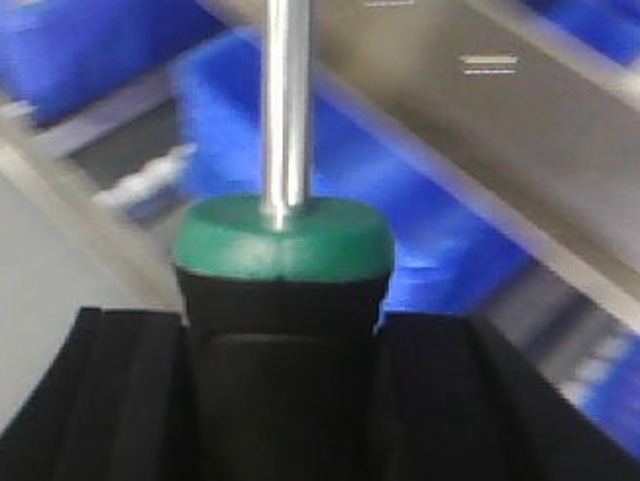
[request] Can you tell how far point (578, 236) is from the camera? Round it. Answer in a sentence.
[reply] The depth is 41cm.
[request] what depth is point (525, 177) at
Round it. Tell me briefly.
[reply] Maybe 41cm.
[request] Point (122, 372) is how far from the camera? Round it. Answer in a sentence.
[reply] Its depth is about 11cm.
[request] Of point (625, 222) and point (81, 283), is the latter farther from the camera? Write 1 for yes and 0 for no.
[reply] 1
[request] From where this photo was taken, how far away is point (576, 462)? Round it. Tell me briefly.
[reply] Estimated at 9cm.
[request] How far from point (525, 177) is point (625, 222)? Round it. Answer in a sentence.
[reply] It's about 4cm.
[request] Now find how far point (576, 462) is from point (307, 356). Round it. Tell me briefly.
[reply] Somewhere around 3cm.
